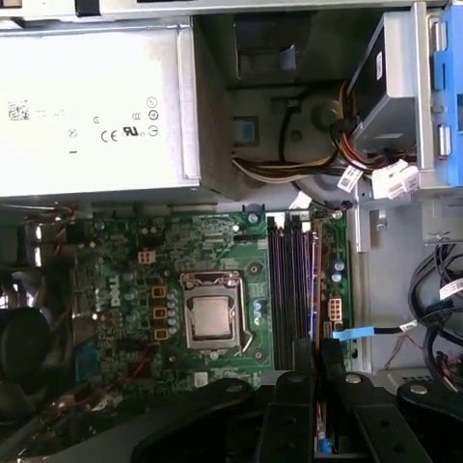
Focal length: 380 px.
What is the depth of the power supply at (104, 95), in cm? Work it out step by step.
Actual size ≈ 7.9 cm
Opposite edges: (104, 25), (104, 191)
Size in pixels = 191 − 25 = 166 px
Depth = focal length × actual size ÷ size in pixels = 380 × 7.9 ÷ 166 = 18.1 cm
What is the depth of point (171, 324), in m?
0.330
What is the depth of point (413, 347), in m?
0.347
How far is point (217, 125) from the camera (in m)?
0.248
